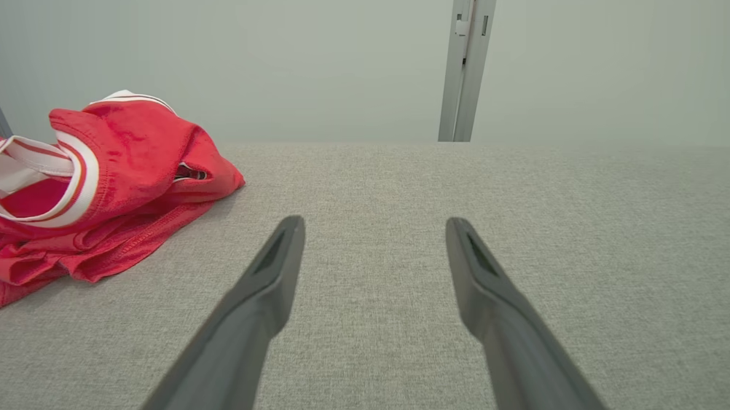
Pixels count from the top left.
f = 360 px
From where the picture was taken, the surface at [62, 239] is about 24.5cm away.
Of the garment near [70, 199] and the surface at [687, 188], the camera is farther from the surface at [687, 188].
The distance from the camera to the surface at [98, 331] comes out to 22.0cm.
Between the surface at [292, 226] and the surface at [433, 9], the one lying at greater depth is the surface at [433, 9].
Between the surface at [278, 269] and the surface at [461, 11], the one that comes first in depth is the surface at [278, 269].
